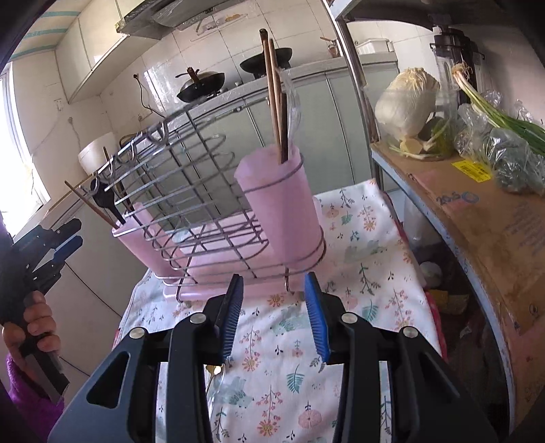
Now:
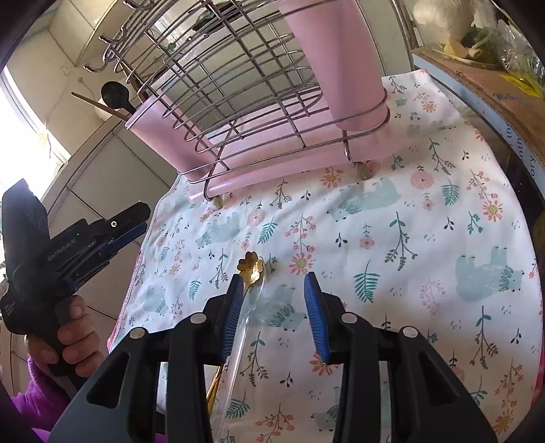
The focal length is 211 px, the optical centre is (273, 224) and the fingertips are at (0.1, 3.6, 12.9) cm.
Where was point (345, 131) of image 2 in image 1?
[287, 268]
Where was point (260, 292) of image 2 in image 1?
[222, 380]
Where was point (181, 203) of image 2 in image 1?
[155, 294]
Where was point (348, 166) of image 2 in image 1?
[288, 294]
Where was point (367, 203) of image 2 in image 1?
[300, 323]
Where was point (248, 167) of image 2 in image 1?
[212, 285]
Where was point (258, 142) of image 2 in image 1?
[220, 260]
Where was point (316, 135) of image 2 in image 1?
[264, 271]
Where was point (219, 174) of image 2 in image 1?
[189, 285]
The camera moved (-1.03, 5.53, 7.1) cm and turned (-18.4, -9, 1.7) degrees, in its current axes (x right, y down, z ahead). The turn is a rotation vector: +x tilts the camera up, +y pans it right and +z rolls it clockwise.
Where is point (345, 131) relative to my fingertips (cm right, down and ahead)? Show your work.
Same point in image 1: (287, 268)
Lens distortion: too large to triangulate
Estimated depth ≈ 17.3 cm
Right of the camera ≈ 6.7 cm
Down from the camera ≈ -8.6 cm
From the fingertips = (right, down, depth) - fingertips = (6.7, -8.6, 17.3) - (0.1, 3.6, 12.9) = (6.6, -12.2, 4.4) cm
Is that point where the fingertips would close? no
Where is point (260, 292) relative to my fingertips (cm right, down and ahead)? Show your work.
Same point in image 1: (222, 380)
Lens distortion: too large to triangulate
Estimated depth ≈ 17.4 cm
Right of the camera ≈ -1.1 cm
Down from the camera ≈ 5.8 cm
From the fingertips = (right, down, depth) - fingertips = (-1.1, 5.8, 17.4) - (0.1, 3.6, 12.9) = (-1.2, 2.2, 4.5) cm
Is that point where the fingertips would close? no
